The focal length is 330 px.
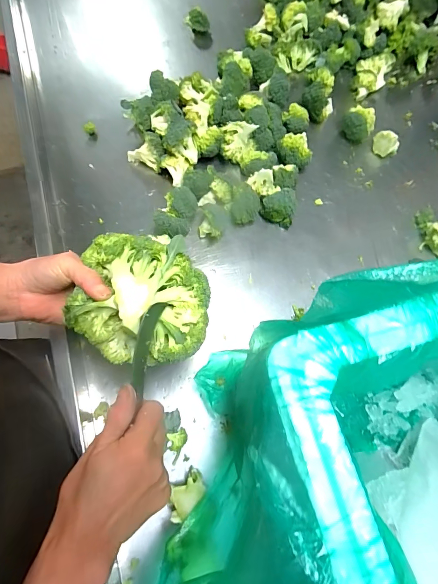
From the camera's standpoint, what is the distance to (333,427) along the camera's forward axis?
0.188 metres

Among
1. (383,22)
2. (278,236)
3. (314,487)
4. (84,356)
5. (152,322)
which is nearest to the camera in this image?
(314,487)

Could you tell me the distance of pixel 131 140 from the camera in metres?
0.582

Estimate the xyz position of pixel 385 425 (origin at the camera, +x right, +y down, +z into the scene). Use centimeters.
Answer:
(16.6, 13.3, 33.0)

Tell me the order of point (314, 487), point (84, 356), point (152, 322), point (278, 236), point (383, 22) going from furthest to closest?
point (383, 22) > point (278, 236) > point (84, 356) > point (152, 322) > point (314, 487)

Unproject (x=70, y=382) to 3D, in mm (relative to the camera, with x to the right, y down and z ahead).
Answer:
(-187, 114, 420)

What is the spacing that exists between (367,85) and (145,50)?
1.035 meters

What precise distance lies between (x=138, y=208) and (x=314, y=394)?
440 mm

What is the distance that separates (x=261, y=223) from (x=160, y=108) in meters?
0.251

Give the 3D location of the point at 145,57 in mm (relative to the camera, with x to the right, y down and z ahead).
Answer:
(-291, -933, 1323)

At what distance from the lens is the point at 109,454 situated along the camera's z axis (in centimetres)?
27.2

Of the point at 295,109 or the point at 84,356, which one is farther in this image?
the point at 295,109

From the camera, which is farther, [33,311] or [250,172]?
[250,172]

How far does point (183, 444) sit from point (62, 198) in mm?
427

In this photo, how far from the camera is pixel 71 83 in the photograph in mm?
650

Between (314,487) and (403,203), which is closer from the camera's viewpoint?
(314,487)

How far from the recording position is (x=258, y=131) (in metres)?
0.564

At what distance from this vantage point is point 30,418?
0.313m

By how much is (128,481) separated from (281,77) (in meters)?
0.657

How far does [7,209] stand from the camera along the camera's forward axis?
1.483 meters

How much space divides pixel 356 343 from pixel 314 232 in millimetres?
370

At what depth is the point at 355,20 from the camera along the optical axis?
2.246 ft

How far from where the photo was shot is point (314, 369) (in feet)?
0.650
